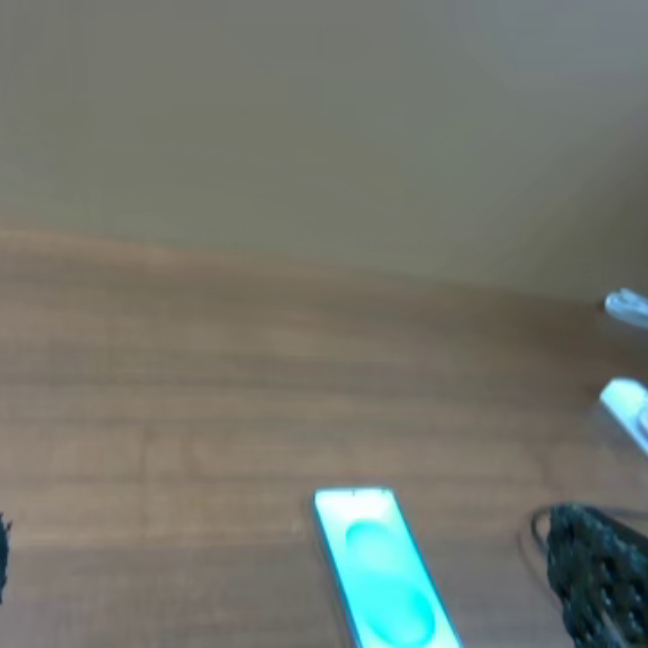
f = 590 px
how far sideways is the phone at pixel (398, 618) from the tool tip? right 7.1 centimeters
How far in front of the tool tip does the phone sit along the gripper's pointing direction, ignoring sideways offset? 18.2 centimeters
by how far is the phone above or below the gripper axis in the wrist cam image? down 26.3 centimeters
